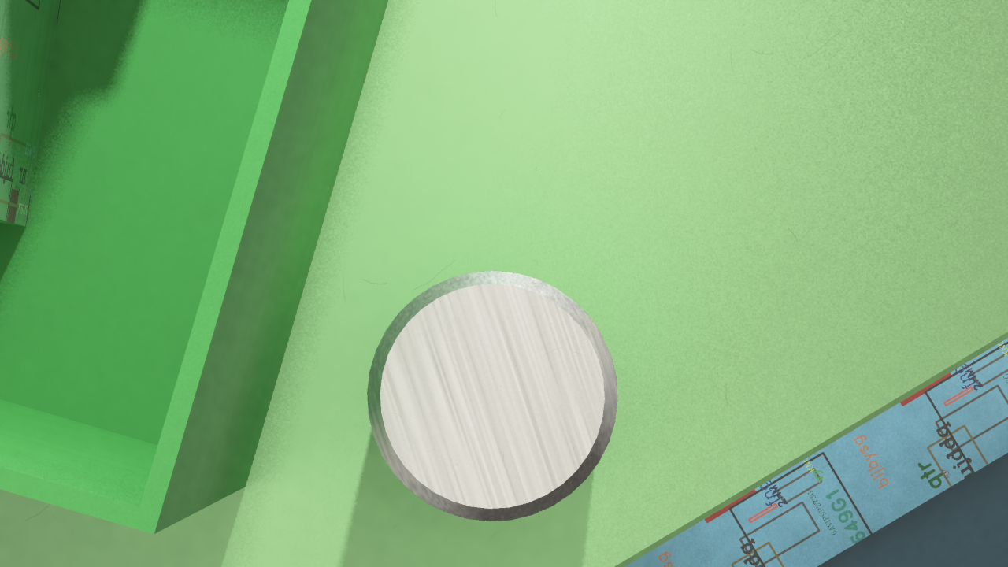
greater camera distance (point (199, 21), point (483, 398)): point (199, 21)
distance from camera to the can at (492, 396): 28.3 in
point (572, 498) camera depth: 32.5 in
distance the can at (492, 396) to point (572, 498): 4.7 in
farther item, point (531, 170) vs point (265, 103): point (531, 170)
